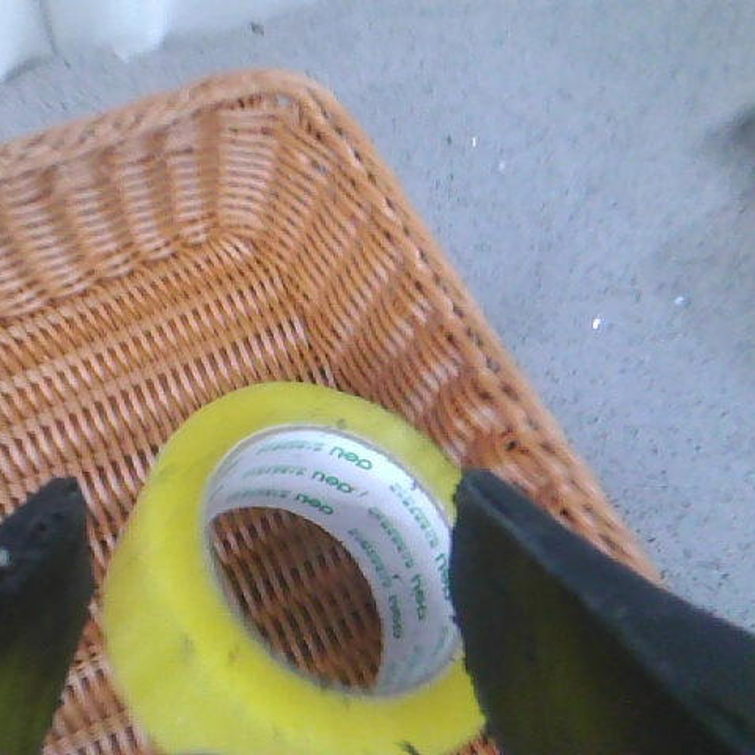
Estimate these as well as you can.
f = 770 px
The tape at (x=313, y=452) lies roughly twelve centimetres from the fingertips.
